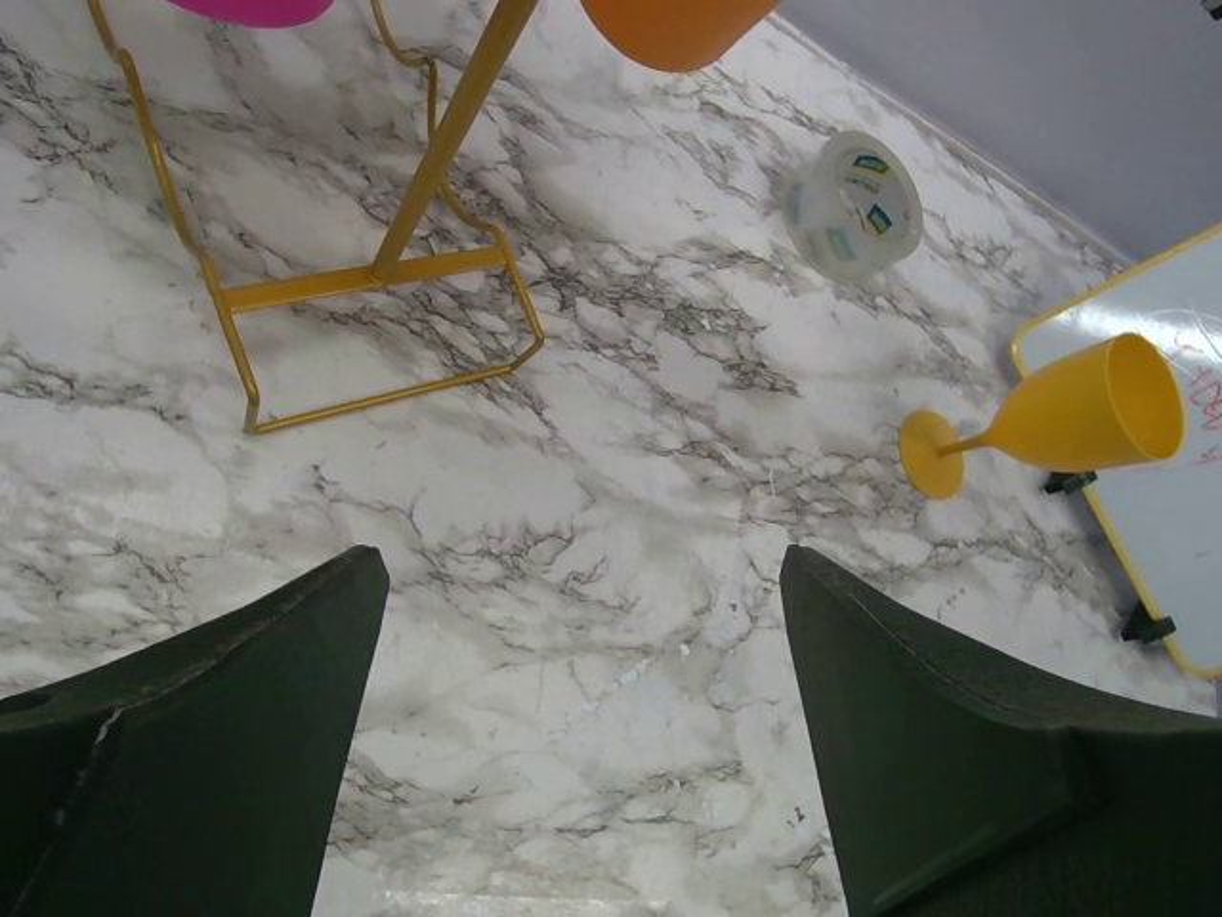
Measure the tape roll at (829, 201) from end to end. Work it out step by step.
Physical size: about 9.8 cm
Opposite edges: (812, 168), (901, 257)
Apparent size = sqrt((901 - 812)^2 + (257 - 168)^2) = 126 px
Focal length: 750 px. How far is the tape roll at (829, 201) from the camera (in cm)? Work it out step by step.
Distance from the camera = focal length * physical size / apparent size = 750 * 9.8 / 126 = 58.3 cm
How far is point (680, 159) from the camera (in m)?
0.550
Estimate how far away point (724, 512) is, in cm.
50.0
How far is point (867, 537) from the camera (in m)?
0.556
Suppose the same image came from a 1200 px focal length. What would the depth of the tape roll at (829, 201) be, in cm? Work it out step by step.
Distance from the camera = focal length * physical size / apparent size = 1200 * 9.8 / 126 = 93.3 cm
